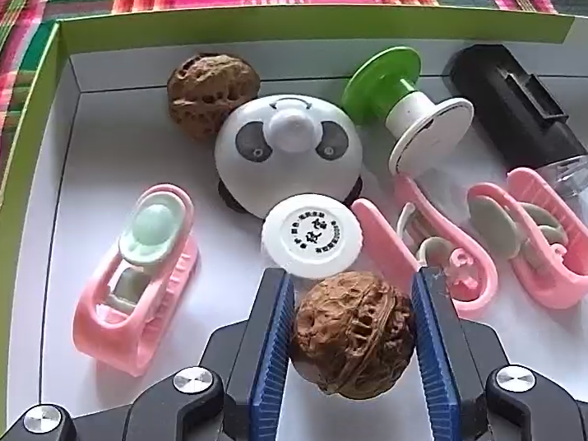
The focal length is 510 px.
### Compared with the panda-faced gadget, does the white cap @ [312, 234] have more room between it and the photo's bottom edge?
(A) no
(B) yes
(A) no

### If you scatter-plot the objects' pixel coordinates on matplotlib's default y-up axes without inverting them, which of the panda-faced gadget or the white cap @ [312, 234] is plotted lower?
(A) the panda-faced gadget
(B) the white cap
(A) the panda-faced gadget

